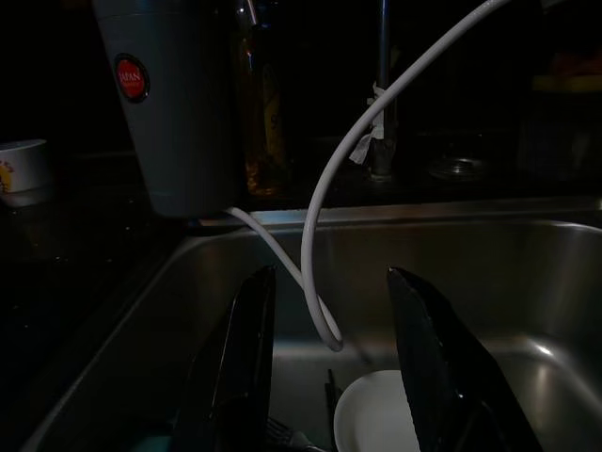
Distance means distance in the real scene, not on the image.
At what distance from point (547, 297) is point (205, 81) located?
0.471 meters

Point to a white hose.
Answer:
[308,254]

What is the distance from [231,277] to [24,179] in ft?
1.084

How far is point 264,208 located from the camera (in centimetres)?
49.1

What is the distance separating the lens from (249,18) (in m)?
0.425

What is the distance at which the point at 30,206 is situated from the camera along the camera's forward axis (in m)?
0.542

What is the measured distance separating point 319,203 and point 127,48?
0.243m

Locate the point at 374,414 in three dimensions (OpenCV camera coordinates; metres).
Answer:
(0.084, 0.216, 0.424)

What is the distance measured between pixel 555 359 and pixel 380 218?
0.886ft

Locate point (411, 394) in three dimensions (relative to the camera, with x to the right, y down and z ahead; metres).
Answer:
(0.026, 0.040, 0.088)

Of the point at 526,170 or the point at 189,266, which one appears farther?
the point at 526,170

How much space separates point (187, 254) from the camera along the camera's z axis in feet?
1.482

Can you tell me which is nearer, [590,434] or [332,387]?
[590,434]

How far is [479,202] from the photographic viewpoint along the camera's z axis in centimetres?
47.0

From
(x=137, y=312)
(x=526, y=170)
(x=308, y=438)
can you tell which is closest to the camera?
(x=137, y=312)

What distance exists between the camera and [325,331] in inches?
14.01

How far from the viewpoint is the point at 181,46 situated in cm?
37.8

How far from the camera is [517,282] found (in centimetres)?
46.8
